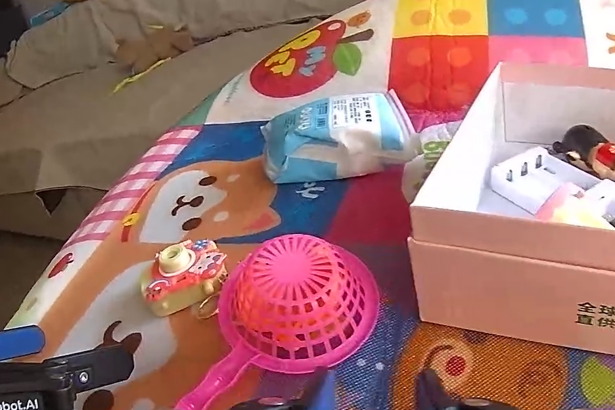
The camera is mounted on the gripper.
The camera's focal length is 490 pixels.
**Question:** Judging by the photo, is the pink box at (496, 270) more to the left or more to the right than the tissue packet at (342, 136)?
**Answer:** Right.

**Question:** In terms of distance from the camera, is the tissue packet at (342, 136) closer or farther than the pink box at (496, 270)?
**Answer:** Farther.

**Question:** If someone slid the tissue packet at (342, 136) over to the pink box at (496, 270), would it travel up or down in the frame?
**Answer:** Down.

